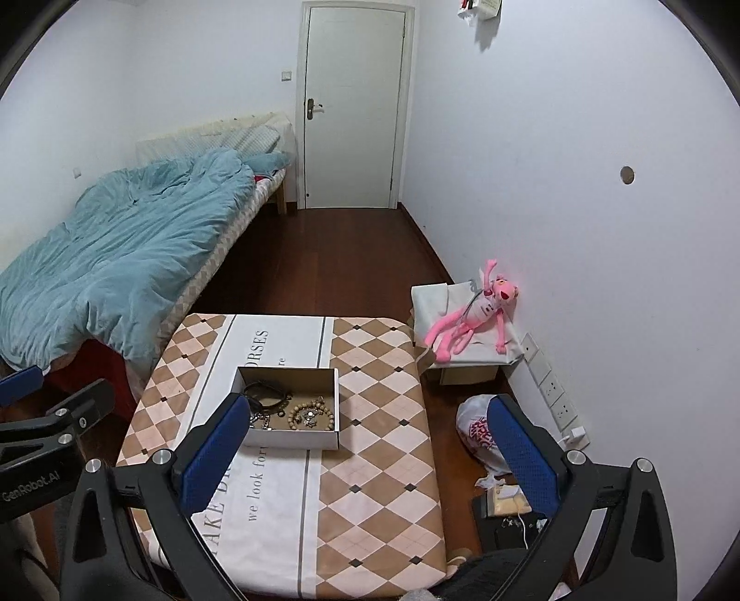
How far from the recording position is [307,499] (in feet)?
1.162

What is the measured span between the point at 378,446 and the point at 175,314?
0.643 metres

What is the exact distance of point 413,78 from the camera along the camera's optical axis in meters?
1.736

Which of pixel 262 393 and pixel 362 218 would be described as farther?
pixel 362 218

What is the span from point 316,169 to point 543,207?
2.065 m

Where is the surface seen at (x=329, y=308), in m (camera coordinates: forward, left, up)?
(1.423, 0.193, 0.030)

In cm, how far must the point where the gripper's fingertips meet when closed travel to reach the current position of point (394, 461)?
34.9

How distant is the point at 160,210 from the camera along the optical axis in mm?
1002

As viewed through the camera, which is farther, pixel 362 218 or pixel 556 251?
pixel 362 218

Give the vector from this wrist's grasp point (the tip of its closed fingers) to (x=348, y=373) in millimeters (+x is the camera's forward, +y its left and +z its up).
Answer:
(421, 38, -78)

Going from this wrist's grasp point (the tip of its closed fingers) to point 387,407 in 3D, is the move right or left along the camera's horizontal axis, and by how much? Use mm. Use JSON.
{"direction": "right", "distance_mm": 34}

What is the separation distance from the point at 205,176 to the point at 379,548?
1.855 m

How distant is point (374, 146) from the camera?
218.2cm

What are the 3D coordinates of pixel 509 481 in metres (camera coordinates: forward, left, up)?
(0.738, -0.466, -0.550)

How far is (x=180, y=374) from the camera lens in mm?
501

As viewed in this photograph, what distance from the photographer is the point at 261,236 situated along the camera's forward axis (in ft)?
6.667

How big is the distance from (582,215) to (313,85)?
2242mm

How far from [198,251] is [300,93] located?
6.252 ft

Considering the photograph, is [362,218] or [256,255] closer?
[256,255]

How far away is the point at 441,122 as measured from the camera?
1413 millimetres

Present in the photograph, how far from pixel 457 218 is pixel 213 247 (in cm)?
116.9

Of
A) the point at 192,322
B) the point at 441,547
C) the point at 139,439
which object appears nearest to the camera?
the point at 441,547

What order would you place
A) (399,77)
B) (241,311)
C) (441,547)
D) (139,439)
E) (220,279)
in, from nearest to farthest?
(441,547)
(139,439)
(241,311)
(220,279)
(399,77)

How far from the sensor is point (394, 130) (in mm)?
2102

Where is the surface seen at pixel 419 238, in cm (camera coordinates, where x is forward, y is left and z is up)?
(204.3, -38.3, 56.5)

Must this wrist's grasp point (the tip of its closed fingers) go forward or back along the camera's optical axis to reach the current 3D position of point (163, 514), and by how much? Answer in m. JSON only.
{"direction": "back", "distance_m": 0.088}

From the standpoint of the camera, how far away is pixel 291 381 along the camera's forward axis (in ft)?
1.581
